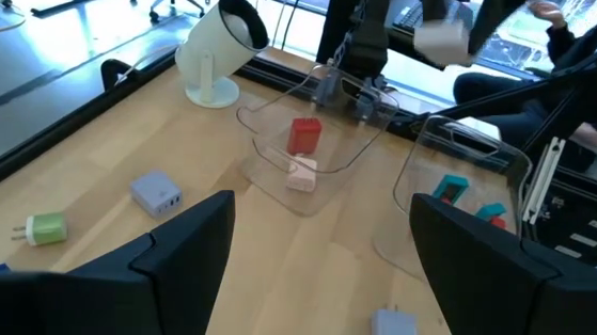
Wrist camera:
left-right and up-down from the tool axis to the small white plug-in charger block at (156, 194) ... Left 18.5 centimetres; down 15.8 centimetres
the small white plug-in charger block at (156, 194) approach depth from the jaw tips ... 30.6 centimetres
